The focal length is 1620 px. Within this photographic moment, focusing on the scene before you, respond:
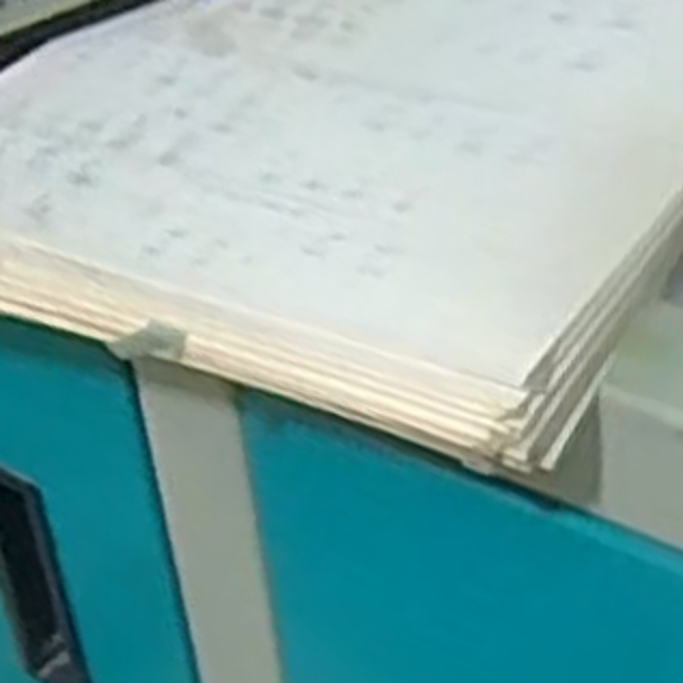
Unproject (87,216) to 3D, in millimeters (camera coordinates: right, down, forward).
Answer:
(-64, -31, 404)

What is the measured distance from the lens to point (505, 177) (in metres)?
0.411

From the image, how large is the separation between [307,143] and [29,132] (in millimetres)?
78

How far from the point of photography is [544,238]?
1.272 ft

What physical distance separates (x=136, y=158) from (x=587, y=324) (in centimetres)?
13.6

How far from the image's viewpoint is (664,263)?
38.8 centimetres

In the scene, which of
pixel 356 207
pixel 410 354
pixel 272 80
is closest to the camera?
pixel 410 354

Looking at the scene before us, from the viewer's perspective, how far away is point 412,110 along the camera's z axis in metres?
0.442

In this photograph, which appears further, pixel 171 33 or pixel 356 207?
pixel 171 33

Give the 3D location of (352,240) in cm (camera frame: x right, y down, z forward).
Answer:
(0.3, -2.5, 39.2)

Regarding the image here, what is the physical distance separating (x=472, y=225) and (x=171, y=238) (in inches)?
2.90

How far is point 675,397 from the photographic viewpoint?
355mm

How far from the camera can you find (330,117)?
439 millimetres

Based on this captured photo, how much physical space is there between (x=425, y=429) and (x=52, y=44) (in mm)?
209

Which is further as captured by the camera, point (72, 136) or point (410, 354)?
point (72, 136)

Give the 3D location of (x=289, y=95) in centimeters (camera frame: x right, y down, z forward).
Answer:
(-1.4, -6.9, 45.1)

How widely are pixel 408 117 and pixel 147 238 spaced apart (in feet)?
0.284

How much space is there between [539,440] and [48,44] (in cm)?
22.5

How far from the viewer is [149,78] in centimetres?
46.2

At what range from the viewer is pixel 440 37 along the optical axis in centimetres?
47.2

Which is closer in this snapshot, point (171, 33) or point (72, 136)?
point (72, 136)

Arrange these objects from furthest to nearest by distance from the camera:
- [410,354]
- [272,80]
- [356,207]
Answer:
[272,80], [356,207], [410,354]

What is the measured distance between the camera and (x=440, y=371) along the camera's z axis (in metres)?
0.352
